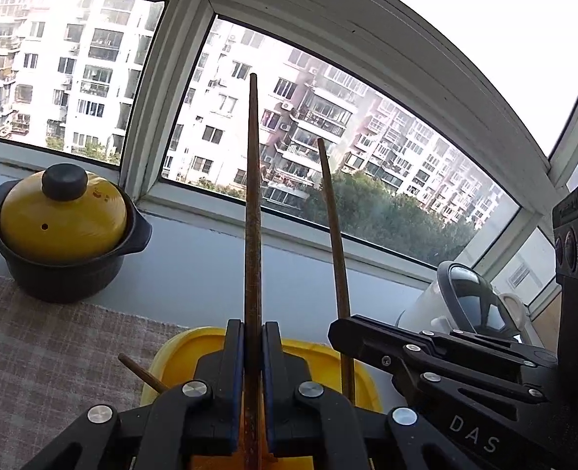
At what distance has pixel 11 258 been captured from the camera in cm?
18.6

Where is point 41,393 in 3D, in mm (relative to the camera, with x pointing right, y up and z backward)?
(-210, -137, -170)

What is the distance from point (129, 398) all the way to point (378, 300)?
0.456 metres

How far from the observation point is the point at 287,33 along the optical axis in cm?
34.4

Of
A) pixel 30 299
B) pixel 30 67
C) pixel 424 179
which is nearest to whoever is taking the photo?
pixel 30 299

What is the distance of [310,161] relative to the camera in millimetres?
508

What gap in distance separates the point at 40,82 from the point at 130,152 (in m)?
0.214

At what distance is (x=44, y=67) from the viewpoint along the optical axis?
305 millimetres

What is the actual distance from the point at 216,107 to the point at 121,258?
265mm

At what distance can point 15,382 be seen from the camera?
0.160 metres

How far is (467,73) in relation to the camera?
0.409 m

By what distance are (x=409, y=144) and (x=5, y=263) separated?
0.645m

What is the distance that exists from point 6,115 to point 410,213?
0.814 metres

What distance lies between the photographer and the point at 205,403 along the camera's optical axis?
0.228 feet

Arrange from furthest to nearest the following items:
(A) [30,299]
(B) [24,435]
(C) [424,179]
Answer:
1. (C) [424,179]
2. (A) [30,299]
3. (B) [24,435]

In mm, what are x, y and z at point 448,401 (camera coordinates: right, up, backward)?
(54, -53, -79)

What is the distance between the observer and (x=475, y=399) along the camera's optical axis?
0.265 ft

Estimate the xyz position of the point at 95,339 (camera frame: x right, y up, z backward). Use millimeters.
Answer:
(-189, -102, -242)

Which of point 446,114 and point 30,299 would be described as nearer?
point 30,299

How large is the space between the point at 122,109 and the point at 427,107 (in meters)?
0.477

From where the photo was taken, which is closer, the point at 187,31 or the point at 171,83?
the point at 187,31

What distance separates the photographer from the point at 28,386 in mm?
166

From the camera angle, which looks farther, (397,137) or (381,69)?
(397,137)
